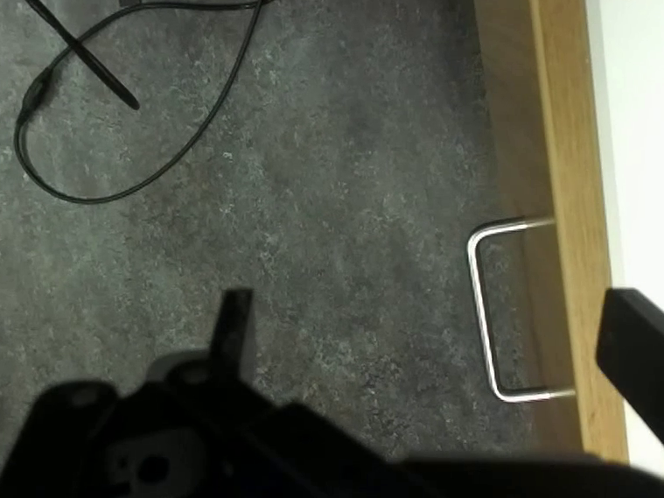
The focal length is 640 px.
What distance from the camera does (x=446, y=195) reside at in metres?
1.152

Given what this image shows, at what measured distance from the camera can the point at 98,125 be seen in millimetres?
1180

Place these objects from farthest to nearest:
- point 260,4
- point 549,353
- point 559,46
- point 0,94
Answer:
point 0,94 > point 260,4 > point 549,353 > point 559,46

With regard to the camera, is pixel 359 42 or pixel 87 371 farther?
pixel 87 371

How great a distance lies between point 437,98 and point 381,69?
107 mm

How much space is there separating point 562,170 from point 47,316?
1348 millimetres

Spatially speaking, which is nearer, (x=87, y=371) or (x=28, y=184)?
(x=28, y=184)

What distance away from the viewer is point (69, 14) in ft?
3.582

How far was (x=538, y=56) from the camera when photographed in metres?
0.222

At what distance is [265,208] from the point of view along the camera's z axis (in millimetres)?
1206

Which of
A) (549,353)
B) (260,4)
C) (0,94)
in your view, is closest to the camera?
(549,353)

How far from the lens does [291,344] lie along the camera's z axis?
1.316 meters

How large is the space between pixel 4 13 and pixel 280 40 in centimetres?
50.8

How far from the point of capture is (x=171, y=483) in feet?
0.382

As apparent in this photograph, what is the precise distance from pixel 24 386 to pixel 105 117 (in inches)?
27.33

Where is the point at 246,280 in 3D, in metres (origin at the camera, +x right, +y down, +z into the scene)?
(-0.172, 0.062, 1.273)

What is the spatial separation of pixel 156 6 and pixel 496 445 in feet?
3.465

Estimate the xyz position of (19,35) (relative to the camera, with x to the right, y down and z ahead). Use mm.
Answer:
(-569, -389, 1130)

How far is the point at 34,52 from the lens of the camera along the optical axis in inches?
44.81

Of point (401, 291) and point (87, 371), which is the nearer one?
point (401, 291)

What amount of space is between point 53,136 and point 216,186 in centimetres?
33.0

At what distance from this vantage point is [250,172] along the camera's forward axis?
1.181 metres

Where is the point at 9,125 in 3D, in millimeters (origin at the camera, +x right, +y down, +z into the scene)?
(-624, -239, 1203)
